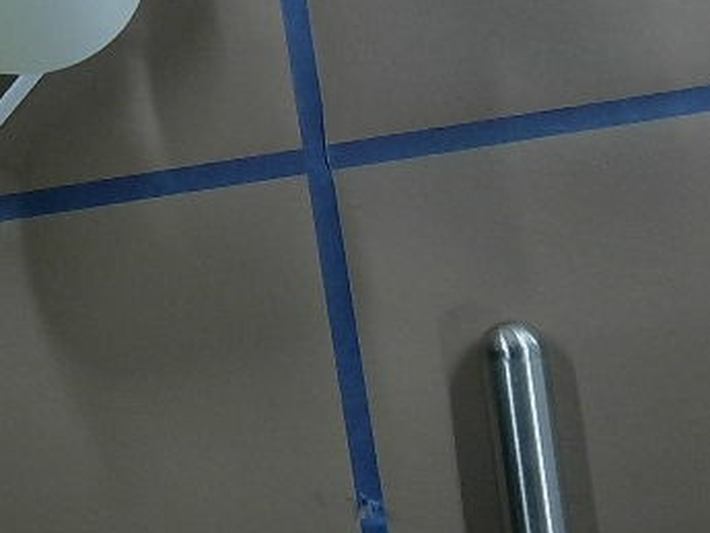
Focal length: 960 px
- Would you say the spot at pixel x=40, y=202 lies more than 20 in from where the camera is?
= No
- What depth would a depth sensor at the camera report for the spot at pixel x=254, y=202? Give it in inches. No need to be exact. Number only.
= 14
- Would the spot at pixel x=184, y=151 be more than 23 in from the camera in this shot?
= No
